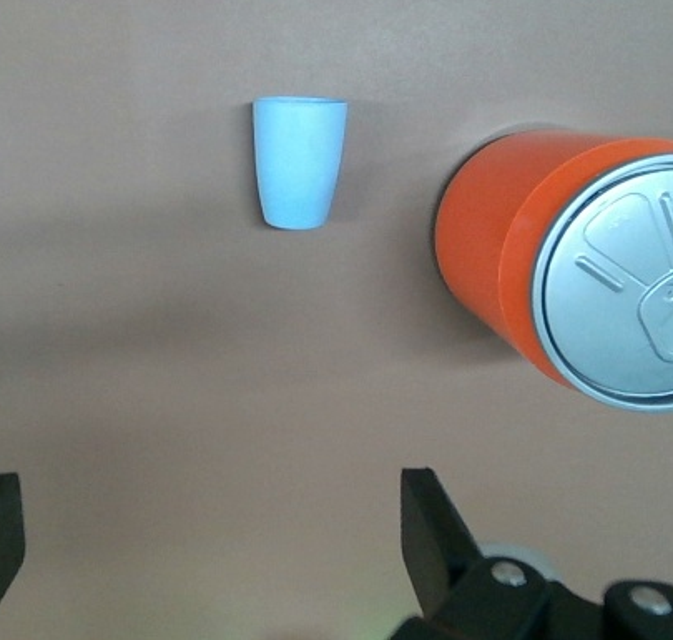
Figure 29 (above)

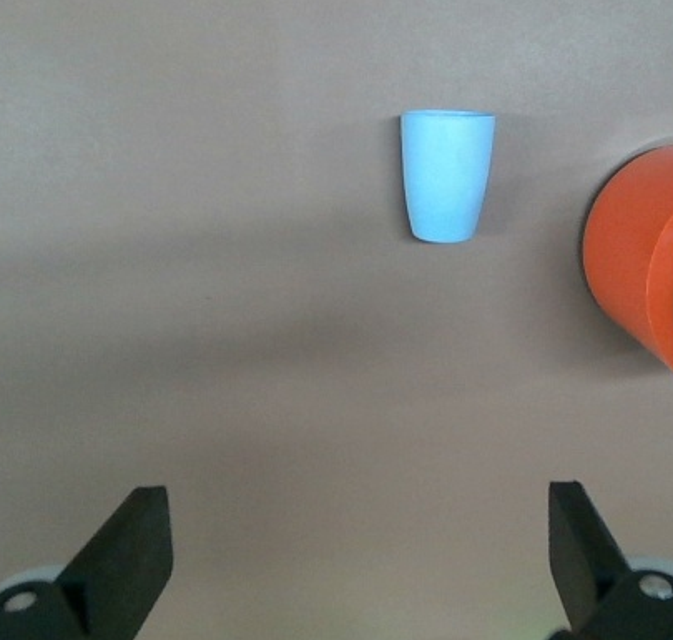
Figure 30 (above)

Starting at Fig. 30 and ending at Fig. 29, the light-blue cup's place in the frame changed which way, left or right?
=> Left.
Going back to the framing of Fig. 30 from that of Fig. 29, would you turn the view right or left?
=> Left.
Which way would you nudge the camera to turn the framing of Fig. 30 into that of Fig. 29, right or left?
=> Right.
